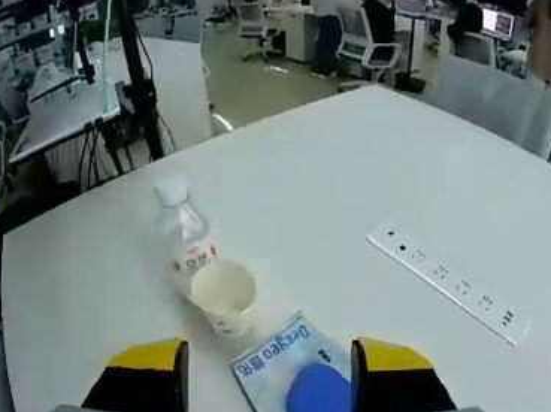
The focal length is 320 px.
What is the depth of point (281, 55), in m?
4.427
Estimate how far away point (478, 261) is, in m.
0.401
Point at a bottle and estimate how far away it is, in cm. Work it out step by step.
Position in the image: (184, 226)
Edges: (167, 238), (209, 228)
Size in pixels = √((209 − 167)² + (238 − 228)²) = 43 px
True size ≈ 4.7 cm
Distance from the camera = focal length × true size ÷ size in pixels = 320 × 4.7 ÷ 43 = 35.0 cm
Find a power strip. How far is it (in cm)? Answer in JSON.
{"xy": [403, 248], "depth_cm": 44.2}
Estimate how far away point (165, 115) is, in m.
2.033
